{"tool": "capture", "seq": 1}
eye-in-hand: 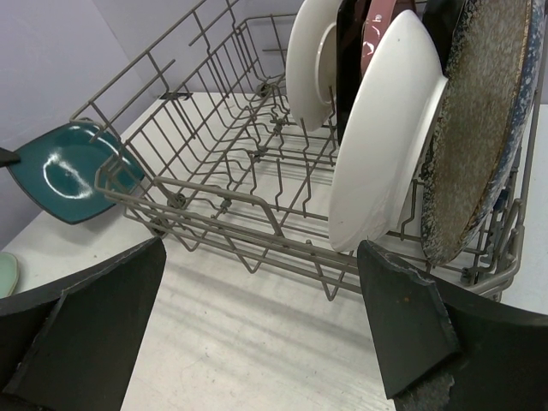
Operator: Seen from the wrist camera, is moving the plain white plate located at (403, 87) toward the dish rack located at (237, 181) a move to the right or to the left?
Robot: left
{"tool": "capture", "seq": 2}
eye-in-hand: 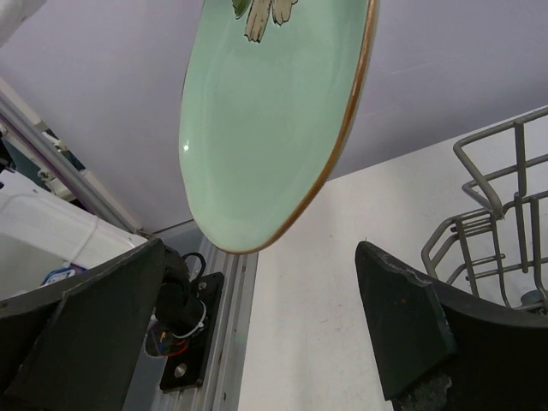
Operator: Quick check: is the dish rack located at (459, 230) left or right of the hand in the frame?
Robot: right
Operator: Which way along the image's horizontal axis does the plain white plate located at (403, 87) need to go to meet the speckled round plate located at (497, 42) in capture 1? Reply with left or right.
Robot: right
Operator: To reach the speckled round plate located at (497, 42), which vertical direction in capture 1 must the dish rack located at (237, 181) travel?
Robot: up
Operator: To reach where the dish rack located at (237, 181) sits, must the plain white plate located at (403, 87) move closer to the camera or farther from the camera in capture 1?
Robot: farther
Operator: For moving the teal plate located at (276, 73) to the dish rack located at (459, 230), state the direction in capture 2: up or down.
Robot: down
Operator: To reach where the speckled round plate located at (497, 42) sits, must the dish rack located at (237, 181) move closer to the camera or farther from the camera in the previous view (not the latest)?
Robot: closer
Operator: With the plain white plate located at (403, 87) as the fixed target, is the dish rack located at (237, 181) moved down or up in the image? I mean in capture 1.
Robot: up
